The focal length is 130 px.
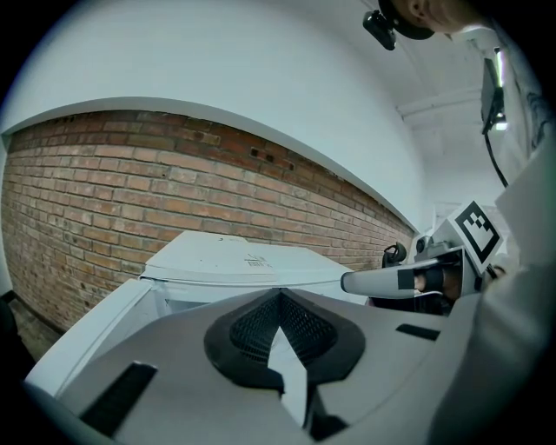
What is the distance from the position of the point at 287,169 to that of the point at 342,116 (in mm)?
461

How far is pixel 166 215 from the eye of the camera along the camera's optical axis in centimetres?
41.1

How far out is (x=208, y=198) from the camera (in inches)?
18.88

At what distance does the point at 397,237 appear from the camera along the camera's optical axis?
4.961 ft

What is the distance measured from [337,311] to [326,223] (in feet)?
2.48

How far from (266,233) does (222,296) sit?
457 millimetres

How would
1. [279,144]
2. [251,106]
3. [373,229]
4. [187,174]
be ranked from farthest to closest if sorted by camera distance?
[373,229], [279,144], [187,174], [251,106]

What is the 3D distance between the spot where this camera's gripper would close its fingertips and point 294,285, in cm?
10.5

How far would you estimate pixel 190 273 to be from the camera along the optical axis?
0.452 ft

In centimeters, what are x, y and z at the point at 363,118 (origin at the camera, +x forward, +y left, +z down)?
(65.3, -57.1, -70.2)

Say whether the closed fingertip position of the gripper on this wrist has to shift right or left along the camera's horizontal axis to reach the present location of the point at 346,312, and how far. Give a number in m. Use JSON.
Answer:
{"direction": "right", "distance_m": 0.031}

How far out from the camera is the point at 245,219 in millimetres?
556

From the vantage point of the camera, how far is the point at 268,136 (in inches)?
18.86

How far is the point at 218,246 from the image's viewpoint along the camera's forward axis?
0.27m

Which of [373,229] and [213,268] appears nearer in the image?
[213,268]

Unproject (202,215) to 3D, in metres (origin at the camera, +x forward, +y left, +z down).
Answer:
(0.476, 0.300, -0.030)

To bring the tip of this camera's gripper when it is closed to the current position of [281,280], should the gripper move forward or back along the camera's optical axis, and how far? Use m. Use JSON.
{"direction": "forward", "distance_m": 0.092}

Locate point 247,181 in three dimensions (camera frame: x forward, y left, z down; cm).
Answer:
(53.9, 13.6, -17.8)

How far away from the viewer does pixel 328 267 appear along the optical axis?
0.31 m

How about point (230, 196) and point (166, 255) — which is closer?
point (166, 255)

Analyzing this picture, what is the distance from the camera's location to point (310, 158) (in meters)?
0.61

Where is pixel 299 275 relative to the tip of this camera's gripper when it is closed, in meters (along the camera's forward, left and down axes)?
(0.121, -0.030, 0.046)

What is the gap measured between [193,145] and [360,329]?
64.1 centimetres

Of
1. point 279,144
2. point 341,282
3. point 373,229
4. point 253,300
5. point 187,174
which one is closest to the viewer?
point 253,300

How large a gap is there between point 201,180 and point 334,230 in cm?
79.4

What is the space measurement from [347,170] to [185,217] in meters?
0.80

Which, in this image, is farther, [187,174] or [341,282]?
[187,174]
